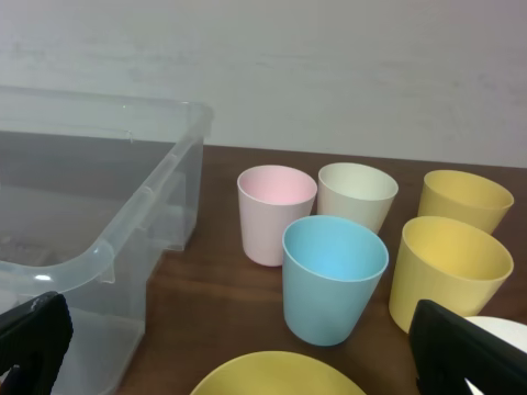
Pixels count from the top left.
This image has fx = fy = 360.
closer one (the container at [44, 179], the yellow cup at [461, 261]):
The yellow cup
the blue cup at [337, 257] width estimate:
7 centimetres
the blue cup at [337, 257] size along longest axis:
10 centimetres
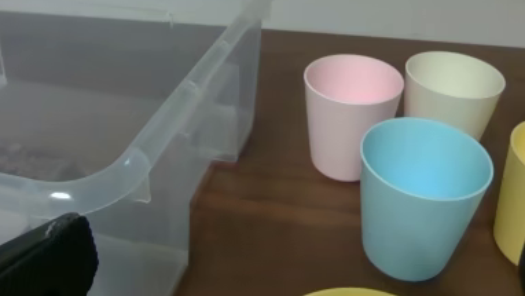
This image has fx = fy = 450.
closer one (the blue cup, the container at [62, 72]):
The blue cup
